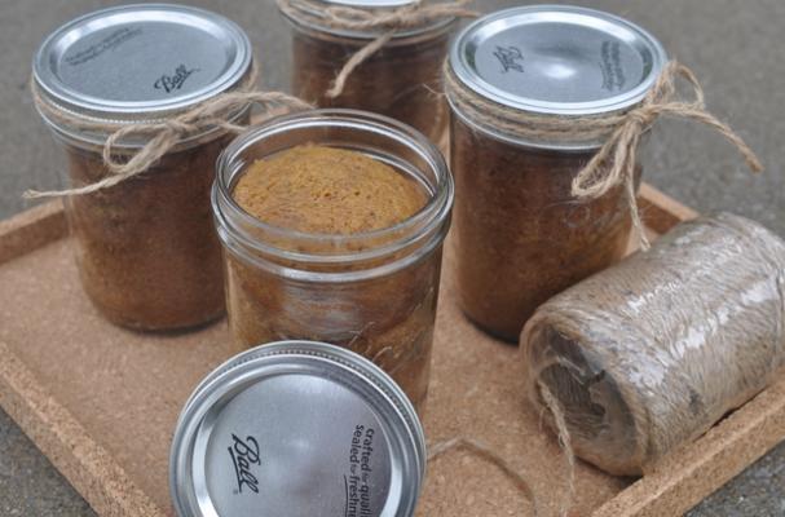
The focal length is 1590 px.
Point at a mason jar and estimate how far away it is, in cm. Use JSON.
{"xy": [533, 155], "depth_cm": 61.8}
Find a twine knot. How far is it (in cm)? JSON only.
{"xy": [158, 131], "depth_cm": 60.2}
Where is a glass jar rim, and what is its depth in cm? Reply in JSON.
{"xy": [352, 122], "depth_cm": 62.7}
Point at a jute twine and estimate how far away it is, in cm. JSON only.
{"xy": [602, 131], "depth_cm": 61.0}
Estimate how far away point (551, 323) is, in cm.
61.2
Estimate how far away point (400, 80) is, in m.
0.716
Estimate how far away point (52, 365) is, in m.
0.668
